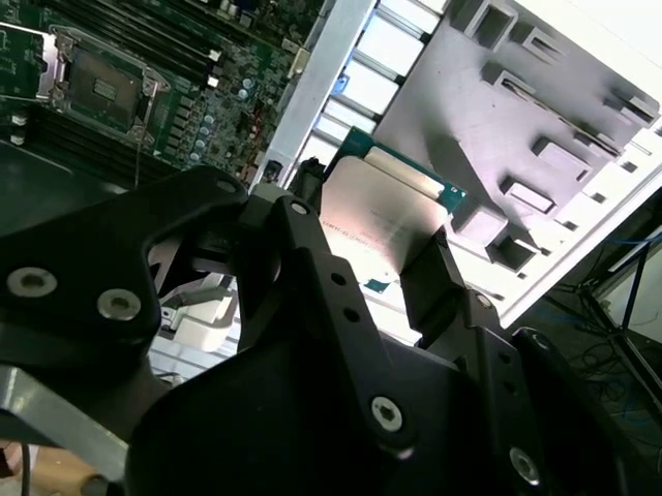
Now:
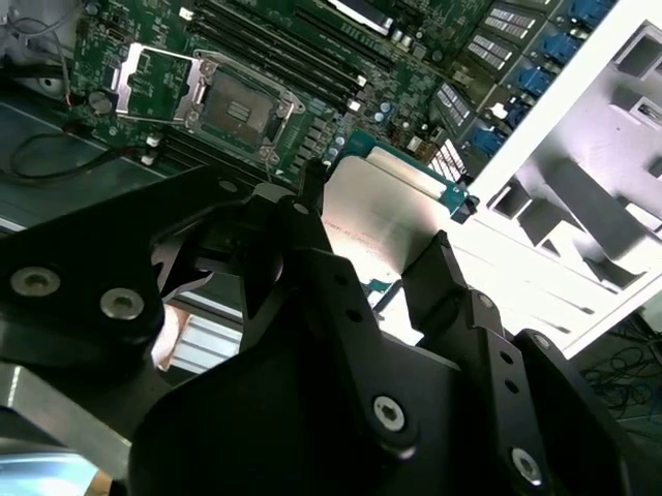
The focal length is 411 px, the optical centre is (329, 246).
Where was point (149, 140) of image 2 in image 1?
[14, 118]
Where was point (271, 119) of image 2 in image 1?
[138, 97]
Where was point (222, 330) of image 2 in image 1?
hidden
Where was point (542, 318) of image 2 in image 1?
hidden
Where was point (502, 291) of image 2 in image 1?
hidden
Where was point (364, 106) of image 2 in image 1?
[229, 84]
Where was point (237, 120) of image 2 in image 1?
[105, 99]
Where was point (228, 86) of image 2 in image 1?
[89, 63]
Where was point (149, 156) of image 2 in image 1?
[17, 135]
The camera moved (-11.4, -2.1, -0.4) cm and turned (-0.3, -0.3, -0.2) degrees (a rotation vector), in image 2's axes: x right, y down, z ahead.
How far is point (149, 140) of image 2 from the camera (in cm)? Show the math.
Same point in image 1: (14, 118)
Lens distortion: small
Without the rotation = (14, 118) rotated by (0.3, 0.3, 0.2) degrees = (17, 115)
Disparity in x = 17 - 149 = -132 px
Pixels from centre = 17 - 329 = -312 px
Depth = (focal length × move right - pixels from centre × move ahead) / disparity = (411 × (-11.4) - (-312) × (-0.4)) / (-132) = (-4685.4 - 124.8) / (-132) = -4810.2 / (-132) = 36.4 cm
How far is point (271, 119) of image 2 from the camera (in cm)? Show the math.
Same point in image 1: (138, 97)
Lens distortion: small
Without the rotation = (138, 97) rotated by (0.3, 0.3, 0.2) degrees = (141, 94)
Disparity in x = 141 - 271 = -130 px
Pixels from centre = 141 - 329 = -188 px
Depth = (focal length × move right - pixels from centre × move ahead) / disparity = (411 × (-11.4) - (-188) × (-0.4)) / (-130) = (-4685.4 - 75.2) / (-130) = -4760.6 / (-130) = 36.6 cm
